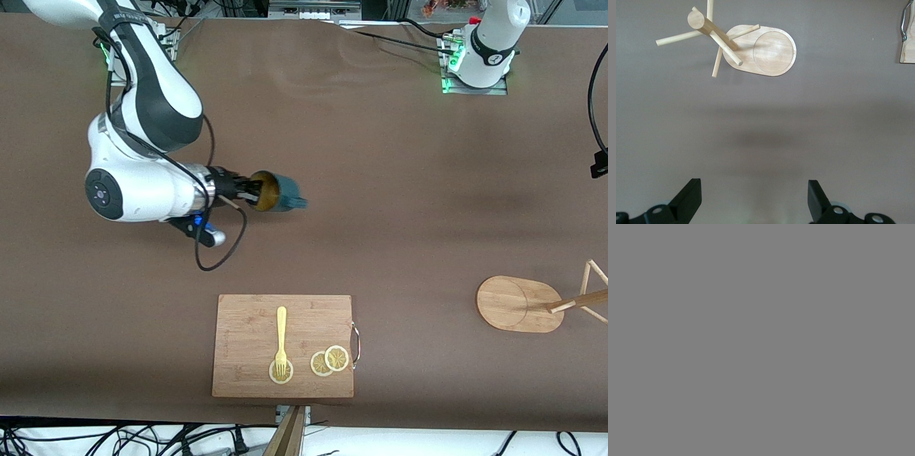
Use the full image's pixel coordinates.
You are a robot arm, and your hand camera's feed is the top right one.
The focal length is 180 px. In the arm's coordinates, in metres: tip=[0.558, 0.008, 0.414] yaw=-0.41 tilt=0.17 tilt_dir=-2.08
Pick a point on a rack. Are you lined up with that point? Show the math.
Rack: pixel (756, 49)
Where the gripper would land: (765, 99)
Error right in the image ≈ -0.025 m
Error up in the image ≈ 0.150 m
Image right, in the arm's axes = (cos(yaw), sin(yaw)) = (cos(-0.41), sin(-0.41)) = (0.917, -0.399)
Image up, in the arm's axes = (-sin(yaw), cos(yaw)) = (0.399, 0.917)
Move = error right × image right + error up × image up = -0.025 × (0.917, -0.399) + 0.150 × (0.399, 0.917) = (0.037, 0.148) m
Target = tip + move = (0.558, 0.008) + (0.037, 0.148) = (0.595, 0.156) m
Distance to move = √(0.037² + 0.148²) = 0.153 m
Lined up (within 0.02 m)? 0.153 ≥ 0.02, so no
